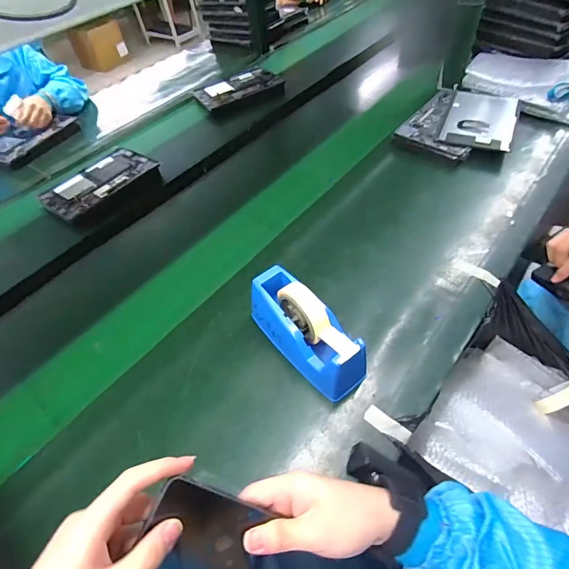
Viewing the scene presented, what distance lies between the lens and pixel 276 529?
27.5 cm

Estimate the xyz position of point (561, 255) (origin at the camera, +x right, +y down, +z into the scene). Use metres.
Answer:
(0.430, -0.042, 0.566)

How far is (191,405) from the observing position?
1.694 ft

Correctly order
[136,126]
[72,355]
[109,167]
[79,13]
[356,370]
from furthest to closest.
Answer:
[136,126] → [109,167] → [72,355] → [356,370] → [79,13]

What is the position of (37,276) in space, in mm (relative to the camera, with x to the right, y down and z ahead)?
(-485, -14, 719)

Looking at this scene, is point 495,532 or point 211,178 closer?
point 495,532

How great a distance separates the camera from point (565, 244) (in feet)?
1.83

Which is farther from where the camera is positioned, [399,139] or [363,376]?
[399,139]

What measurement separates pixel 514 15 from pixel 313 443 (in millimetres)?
1267

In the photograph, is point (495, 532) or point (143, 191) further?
point (143, 191)

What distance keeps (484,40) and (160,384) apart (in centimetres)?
132.7

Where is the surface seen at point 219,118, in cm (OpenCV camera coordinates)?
(-18.6, -46.8, 106.6)

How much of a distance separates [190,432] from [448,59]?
1.07 m

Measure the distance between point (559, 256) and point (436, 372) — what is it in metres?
0.27

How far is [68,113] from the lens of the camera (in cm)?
115.6

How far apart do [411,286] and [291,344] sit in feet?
0.87

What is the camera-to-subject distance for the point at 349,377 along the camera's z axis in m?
0.48

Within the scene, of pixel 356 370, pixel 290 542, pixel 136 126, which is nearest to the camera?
pixel 290 542

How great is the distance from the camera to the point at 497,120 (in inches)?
34.99

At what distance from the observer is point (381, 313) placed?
0.62 meters

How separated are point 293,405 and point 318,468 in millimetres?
93

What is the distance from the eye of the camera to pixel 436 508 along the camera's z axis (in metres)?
0.31

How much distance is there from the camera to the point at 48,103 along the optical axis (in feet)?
3.63
